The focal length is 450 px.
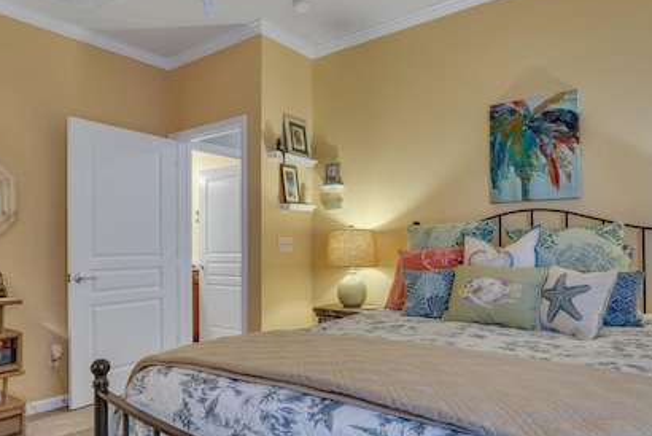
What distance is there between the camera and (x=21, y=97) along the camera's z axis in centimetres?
326

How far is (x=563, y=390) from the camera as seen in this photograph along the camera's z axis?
3.13ft

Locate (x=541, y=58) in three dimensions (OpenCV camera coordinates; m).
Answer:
(1.31, -0.96, 2.66)

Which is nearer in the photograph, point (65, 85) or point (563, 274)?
point (563, 274)

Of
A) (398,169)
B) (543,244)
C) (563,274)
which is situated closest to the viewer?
(563,274)

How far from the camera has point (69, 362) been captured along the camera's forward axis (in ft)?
10.6

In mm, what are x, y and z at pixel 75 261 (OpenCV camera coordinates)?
(-1707, 310, 3181)

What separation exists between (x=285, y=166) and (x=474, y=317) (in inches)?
78.8

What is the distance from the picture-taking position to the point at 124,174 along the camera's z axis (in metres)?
3.54

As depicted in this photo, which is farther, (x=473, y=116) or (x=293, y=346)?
(x=473, y=116)

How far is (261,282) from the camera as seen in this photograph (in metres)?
3.25

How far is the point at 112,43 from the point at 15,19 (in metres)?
0.63

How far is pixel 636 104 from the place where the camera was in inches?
91.6

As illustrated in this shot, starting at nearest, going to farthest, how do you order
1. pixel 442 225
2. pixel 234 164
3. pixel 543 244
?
pixel 543 244 < pixel 442 225 < pixel 234 164

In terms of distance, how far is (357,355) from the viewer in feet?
4.28

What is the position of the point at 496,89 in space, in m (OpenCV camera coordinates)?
(1.10, -0.81, 2.82)

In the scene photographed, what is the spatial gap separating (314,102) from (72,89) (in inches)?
71.1

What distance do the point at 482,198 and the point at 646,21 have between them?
1259 mm

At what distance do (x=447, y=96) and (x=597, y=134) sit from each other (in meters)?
0.98

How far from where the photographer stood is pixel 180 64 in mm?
4050

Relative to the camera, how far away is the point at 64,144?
3466 millimetres

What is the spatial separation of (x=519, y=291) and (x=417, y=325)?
47 cm

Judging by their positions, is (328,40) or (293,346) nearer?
(293,346)
